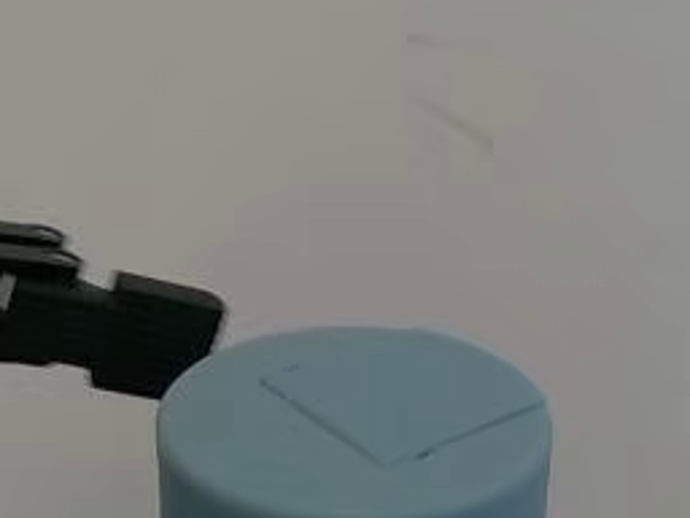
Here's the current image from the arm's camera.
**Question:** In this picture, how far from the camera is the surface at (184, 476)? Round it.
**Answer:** around 4 inches

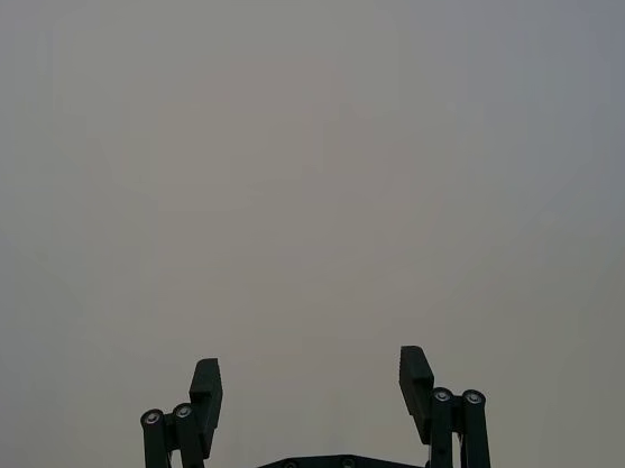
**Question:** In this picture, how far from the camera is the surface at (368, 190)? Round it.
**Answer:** around 15 inches

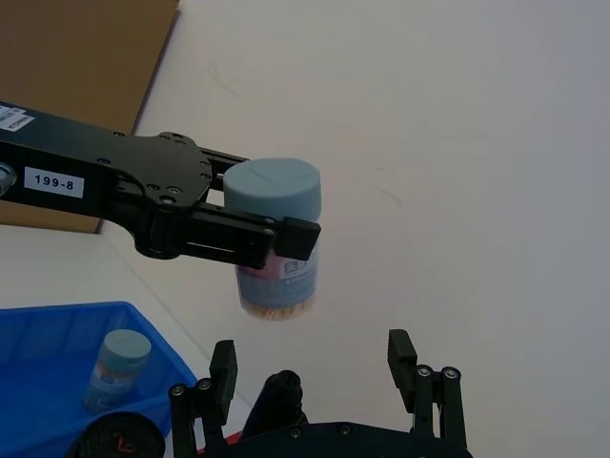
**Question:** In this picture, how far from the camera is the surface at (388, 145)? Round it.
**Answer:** around 18 inches

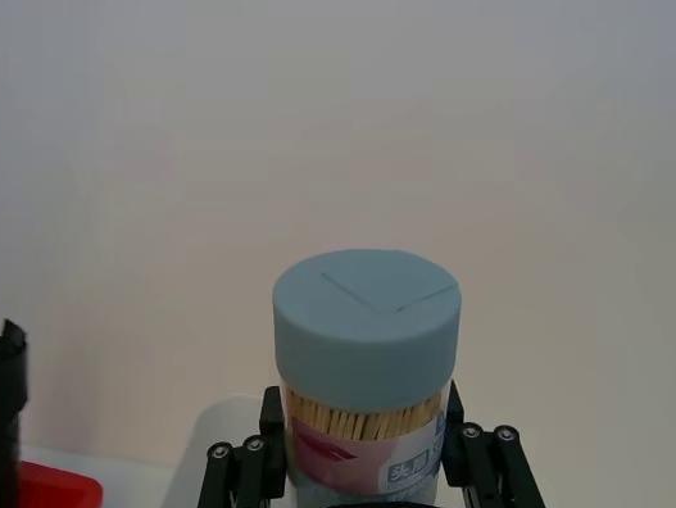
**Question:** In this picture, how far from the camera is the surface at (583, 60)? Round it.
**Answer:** around 12 inches

